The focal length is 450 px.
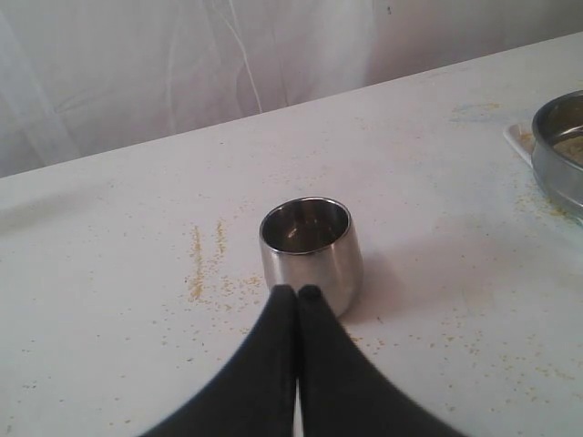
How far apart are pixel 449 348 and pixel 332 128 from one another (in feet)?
1.254

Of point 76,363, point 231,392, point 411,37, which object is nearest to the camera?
point 231,392

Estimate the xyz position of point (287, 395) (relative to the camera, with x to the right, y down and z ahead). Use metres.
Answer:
(0.000, 0.031, 0.070)

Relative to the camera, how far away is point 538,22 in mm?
799

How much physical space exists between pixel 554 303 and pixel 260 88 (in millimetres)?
583

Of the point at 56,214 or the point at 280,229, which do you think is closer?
the point at 280,229

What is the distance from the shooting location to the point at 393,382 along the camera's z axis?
0.927ft

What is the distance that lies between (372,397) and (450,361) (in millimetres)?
248

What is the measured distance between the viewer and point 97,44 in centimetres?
70.0

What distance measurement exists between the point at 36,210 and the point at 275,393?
59.9 cm

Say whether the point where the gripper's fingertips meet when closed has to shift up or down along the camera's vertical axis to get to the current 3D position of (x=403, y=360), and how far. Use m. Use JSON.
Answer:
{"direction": "down", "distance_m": 0.074}

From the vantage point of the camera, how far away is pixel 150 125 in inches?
30.70

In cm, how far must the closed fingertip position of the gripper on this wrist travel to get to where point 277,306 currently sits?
2.0

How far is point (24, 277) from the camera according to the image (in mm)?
455

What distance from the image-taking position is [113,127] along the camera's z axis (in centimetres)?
77.2

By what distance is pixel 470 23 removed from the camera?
30.65 inches

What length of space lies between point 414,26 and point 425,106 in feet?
0.707

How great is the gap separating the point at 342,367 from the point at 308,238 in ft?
0.898

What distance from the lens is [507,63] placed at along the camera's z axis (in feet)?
2.325

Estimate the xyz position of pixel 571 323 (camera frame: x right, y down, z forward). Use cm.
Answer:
(18.4, 8.2, 29.6)

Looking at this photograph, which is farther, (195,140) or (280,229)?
(195,140)

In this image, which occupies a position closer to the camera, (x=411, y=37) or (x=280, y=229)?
(x=280, y=229)

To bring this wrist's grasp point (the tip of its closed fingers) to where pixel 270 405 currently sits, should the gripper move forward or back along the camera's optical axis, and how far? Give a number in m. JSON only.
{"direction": "back", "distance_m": 0.053}

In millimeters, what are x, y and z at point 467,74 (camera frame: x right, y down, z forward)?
(276, -194, 703)

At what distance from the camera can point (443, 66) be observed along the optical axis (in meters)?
0.810

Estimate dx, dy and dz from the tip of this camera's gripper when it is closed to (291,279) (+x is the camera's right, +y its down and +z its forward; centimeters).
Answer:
(-0.1, 2.4, 18.9)

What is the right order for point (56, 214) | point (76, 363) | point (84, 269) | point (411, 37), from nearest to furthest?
point (76, 363), point (84, 269), point (56, 214), point (411, 37)
